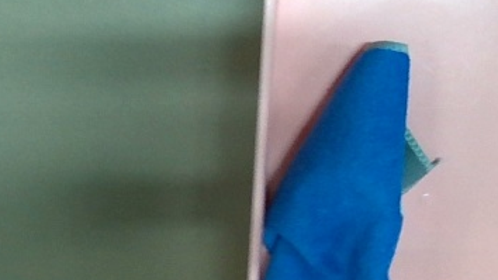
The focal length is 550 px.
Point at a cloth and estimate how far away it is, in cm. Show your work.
Position in the image: (342, 225)
Endpoints: (282, 176), (401, 202)
Size in the image = sqrt((401 - 282)**2 + (202 - 176)**2) = 122 px
Physical size ~ 7.5 cm
Depth = focal length * physical size / size in the image = 550 * 7.5 / 122 = 33.8 cm
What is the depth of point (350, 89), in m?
0.334
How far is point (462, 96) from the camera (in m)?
0.349
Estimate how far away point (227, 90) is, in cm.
36.4
